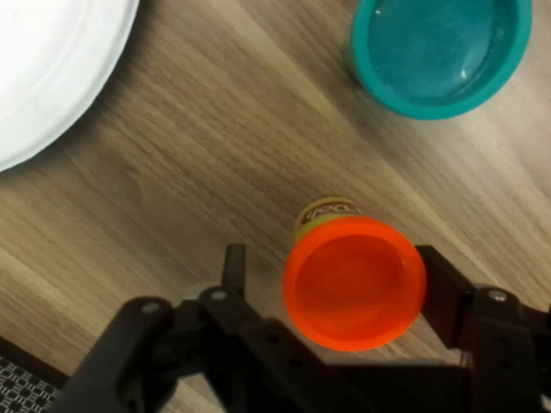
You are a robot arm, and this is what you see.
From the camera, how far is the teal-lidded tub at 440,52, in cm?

13.3 cm

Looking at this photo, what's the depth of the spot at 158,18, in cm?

17.3 cm

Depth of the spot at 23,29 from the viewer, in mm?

171 mm

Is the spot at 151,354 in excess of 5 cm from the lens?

yes

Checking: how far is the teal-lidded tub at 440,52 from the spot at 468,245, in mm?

109 mm

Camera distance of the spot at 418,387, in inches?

3.5 in

